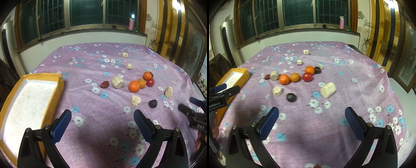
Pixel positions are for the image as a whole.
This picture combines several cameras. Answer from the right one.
When you look at this photo, can you tell me which of the two, the dark plum at (291, 97) or the red tomato at (307, 76), is positioned farther away from the camera that took it?
A. the dark plum
B. the red tomato
B. the red tomato
Judging by the image, how wide do you think the dark plum at (291, 97) is?
A. 3 cm
B. 12 cm
C. 7 cm
D. 4 cm
A. 3 cm
